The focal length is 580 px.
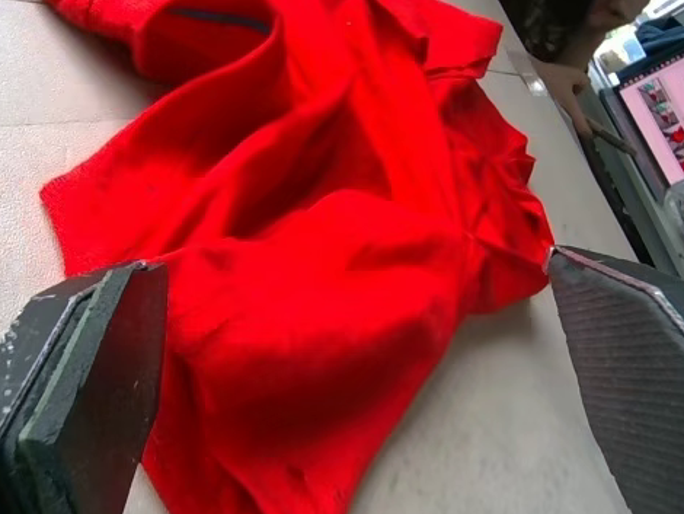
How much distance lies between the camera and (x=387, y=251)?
192 millimetres

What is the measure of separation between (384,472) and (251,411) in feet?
0.24

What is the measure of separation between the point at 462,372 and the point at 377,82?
0.14 metres

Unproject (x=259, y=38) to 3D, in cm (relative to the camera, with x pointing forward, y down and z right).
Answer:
(17.6, -6.8, -2.6)

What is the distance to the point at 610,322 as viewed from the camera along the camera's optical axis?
82 mm

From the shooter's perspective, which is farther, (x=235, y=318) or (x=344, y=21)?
(x=344, y=21)

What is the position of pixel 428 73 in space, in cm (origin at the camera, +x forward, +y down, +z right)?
(35.1, -11.2, 5.2)

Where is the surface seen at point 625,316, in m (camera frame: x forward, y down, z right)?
(0.079, 0.008, 0.037)

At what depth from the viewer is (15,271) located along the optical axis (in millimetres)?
122

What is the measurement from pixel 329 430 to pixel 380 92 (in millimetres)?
167

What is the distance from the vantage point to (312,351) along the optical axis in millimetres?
142

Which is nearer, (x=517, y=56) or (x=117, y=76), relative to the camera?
(x=117, y=76)

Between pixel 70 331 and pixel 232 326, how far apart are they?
0.06m

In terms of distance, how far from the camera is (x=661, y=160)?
48.75 inches

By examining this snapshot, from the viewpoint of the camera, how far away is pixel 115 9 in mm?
154

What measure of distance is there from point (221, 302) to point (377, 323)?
0.05m

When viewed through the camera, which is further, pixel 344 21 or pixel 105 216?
pixel 344 21

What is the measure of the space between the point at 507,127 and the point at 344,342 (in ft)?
1.04

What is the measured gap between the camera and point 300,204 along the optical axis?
19.9 cm

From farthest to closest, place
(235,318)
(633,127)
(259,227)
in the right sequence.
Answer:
(633,127)
(259,227)
(235,318)

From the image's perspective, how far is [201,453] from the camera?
132 millimetres

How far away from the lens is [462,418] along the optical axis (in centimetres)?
24.4

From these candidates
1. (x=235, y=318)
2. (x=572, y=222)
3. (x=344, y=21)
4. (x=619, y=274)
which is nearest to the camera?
(x=619, y=274)
